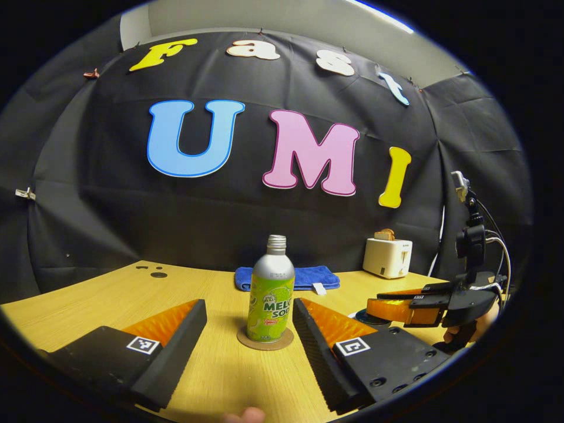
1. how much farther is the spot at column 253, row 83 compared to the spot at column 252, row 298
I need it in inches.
12.2 inches
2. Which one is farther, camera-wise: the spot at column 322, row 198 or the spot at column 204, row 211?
the spot at column 322, row 198
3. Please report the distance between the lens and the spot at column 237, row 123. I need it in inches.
21.5 inches
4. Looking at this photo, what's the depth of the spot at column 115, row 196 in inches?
18.1 inches
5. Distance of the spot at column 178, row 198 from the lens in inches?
20.7 inches
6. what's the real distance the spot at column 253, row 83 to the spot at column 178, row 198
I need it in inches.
21.5 inches
